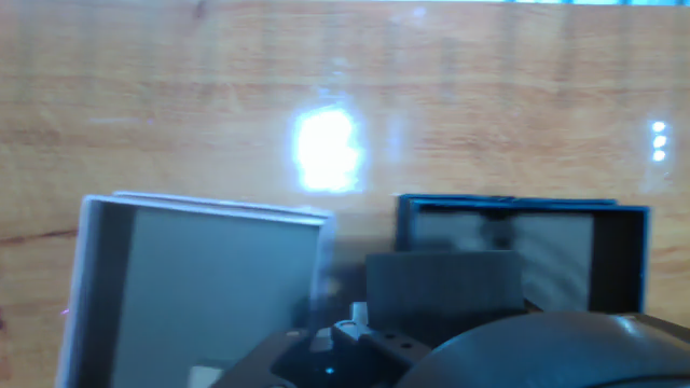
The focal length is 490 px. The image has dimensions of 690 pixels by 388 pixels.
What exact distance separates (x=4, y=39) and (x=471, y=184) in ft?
1.211

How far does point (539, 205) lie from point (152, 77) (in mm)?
290

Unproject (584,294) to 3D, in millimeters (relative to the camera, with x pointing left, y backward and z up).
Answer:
(-176, -370, -75)

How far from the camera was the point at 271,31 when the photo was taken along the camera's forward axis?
0.370 metres

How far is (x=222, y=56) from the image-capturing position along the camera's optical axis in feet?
1.210

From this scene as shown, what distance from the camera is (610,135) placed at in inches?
14.85

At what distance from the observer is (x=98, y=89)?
14.44 inches

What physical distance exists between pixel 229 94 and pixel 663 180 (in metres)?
0.340

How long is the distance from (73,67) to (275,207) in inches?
7.40

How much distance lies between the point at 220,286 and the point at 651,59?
1.220 feet

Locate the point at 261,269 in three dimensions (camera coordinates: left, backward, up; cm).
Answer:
(6.8, -36.5, -5.5)

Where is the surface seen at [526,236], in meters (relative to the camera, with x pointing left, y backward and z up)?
(-0.132, -0.368, -0.031)

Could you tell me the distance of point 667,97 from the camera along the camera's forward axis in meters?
0.378

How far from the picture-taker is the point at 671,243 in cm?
38.0

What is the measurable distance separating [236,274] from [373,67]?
0.615 ft

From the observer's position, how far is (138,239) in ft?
1.186

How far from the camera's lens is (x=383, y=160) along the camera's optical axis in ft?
1.223

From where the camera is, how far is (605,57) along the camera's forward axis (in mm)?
376
